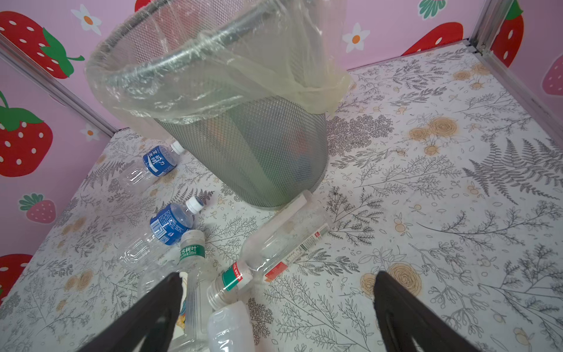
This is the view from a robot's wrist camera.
How far to the left or right of where the gripper is pointing is the blue-labelled bottle at (141, 251)? Roughly is fine. Write numbers in words. -> two hundred forty-three millimetres to the left
To center the gripper on the blue label at (167, 228), go left or right? -> left
How far from the camera would you say the blue label at (167, 228) is? Roughly is fine. Write numbers in words. -> three hundred sixty millimetres
the depth at the blue-labelled bottle at (141, 251)? Roughly is fine. Write numbers in words. -> three hundred fifty-five millimetres
